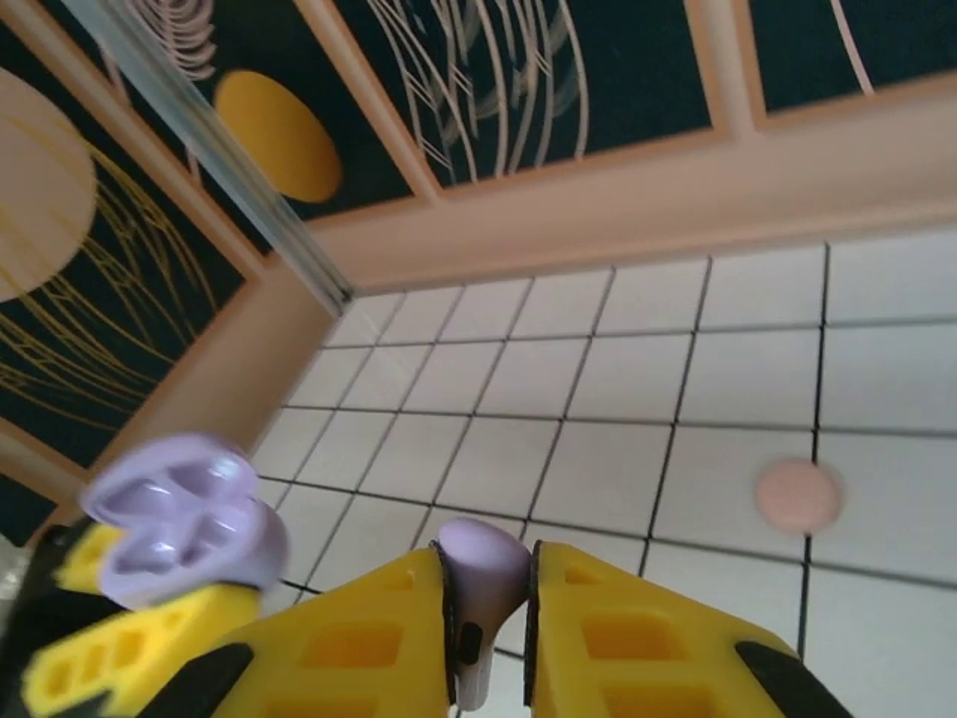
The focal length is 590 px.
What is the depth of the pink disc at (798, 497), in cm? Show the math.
Actual span ≈ 5.0 cm
Endpoints: (798, 458), (798, 533)
Span in pixels = 533 - 458 = 75 px
Distance = focal length × actual span / span in pixels = 590 × 5.0 / 75 = 39.3 cm
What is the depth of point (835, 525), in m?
0.37
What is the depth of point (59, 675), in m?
0.16
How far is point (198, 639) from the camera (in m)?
0.15
